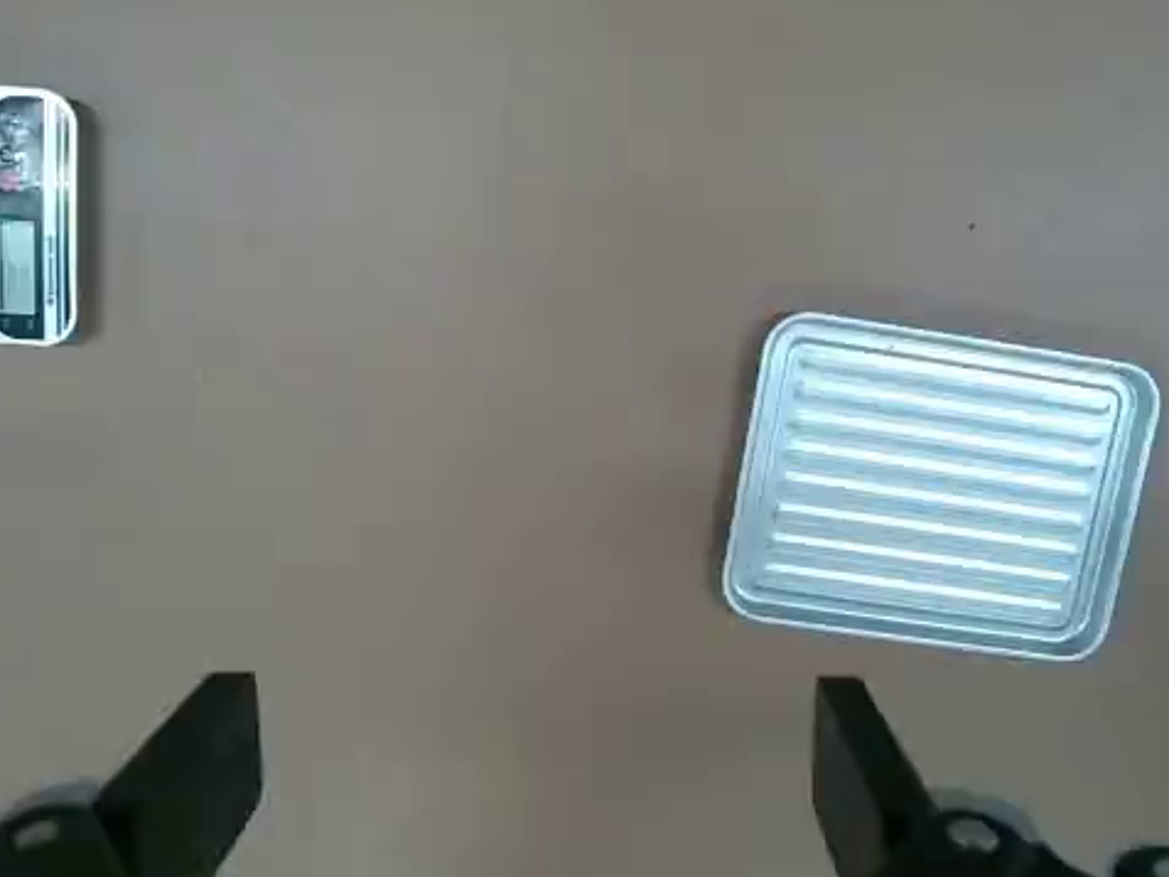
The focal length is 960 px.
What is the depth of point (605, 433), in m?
0.601
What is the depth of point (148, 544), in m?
0.600
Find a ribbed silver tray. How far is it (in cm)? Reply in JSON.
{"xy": [941, 485], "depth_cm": 61.0}
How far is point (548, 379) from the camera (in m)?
0.595
